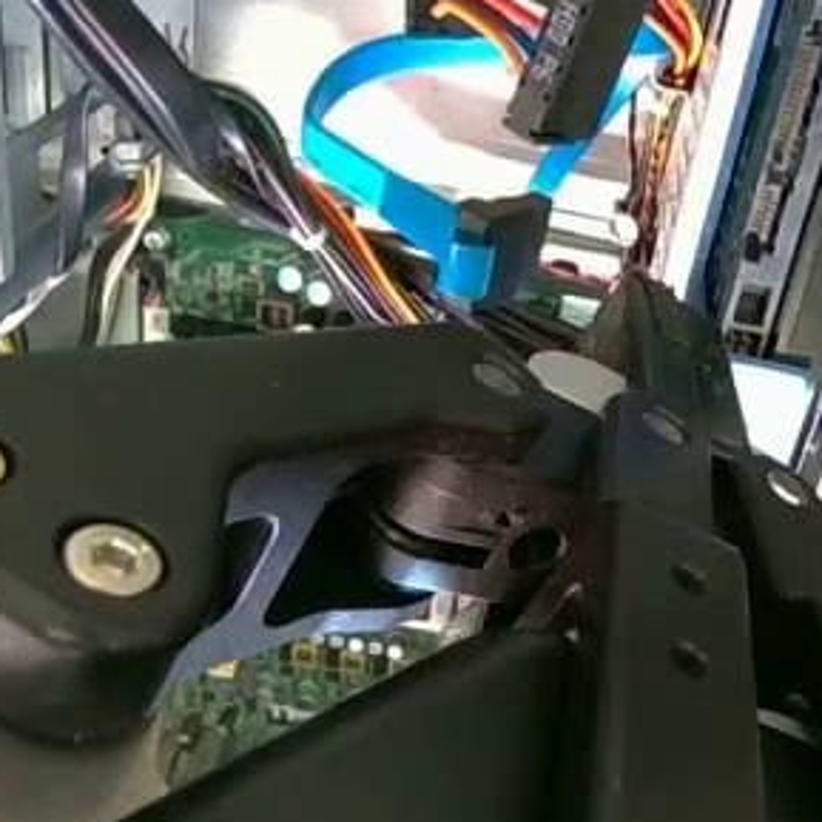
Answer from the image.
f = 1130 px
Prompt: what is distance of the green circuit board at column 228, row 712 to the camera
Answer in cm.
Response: Approximately 45.0 centimeters.

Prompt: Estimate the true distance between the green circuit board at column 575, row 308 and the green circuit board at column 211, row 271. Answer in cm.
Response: Approximately 12.2 centimeters.

